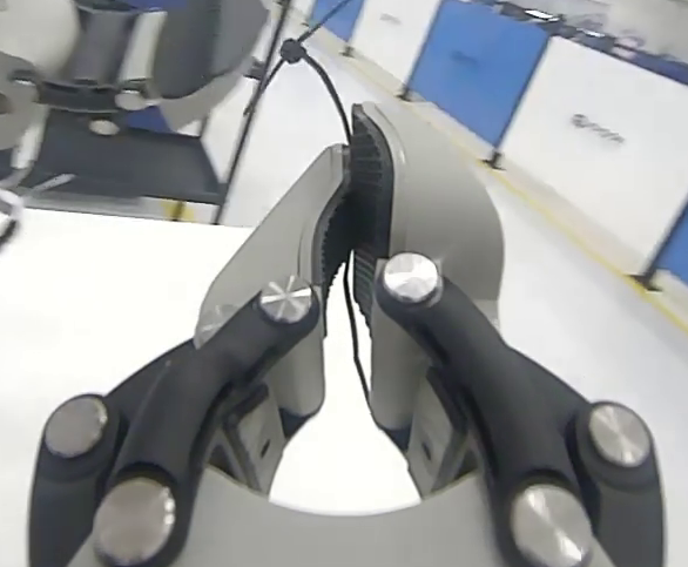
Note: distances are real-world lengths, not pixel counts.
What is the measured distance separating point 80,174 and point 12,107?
1.090 meters

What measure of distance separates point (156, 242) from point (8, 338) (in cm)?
24.1

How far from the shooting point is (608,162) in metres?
3.465

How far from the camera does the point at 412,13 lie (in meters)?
4.631

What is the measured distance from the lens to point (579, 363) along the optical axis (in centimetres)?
241.6

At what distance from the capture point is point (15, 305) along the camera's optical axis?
0.538 metres

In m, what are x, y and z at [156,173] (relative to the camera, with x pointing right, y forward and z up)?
(-0.437, 1.290, 0.259)

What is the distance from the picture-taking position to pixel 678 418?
2333 millimetres

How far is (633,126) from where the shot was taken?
3294mm

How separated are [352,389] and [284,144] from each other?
2.700m

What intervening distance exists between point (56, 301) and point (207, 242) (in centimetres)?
23.6

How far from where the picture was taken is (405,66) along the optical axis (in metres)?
4.779

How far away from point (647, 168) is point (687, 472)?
1859mm

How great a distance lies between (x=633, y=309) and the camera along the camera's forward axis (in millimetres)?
3030

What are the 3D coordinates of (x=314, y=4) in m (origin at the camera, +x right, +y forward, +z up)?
(-0.285, 5.709, 3.092)

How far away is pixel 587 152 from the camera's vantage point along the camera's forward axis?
3.602 meters

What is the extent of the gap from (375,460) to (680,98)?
10.899 feet

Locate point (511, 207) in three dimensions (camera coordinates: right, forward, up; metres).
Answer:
(1.127, 3.700, 0.510)
